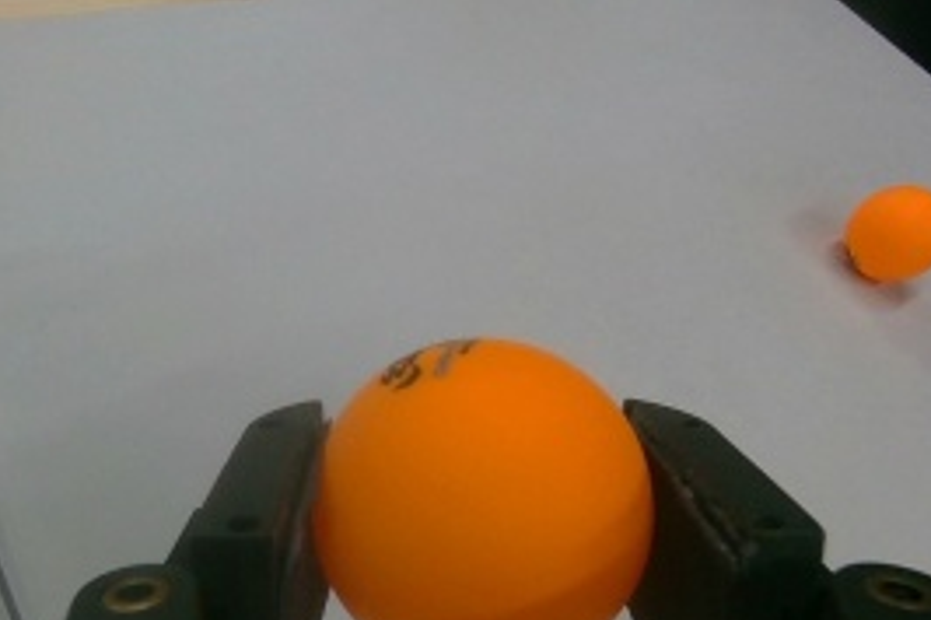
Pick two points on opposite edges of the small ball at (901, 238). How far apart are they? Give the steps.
Physical size: about 3.9 cm
Edge pixels: (863, 200), (930, 267)
Size in the image = sqrt((930 - 863)^2 + (267 - 200)^2) = 95 px
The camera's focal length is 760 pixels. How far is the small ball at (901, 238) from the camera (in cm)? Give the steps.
Depth = focal length * physical size / size in the image = 760 * 3.9 / 95 = 31.2 cm
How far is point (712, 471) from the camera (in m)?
0.073
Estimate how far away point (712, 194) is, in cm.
34.3
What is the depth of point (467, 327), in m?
0.264
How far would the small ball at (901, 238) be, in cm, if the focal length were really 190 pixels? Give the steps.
Depth = focal length * physical size / size in the image = 190 * 3.9 / 95 = 7.8 cm
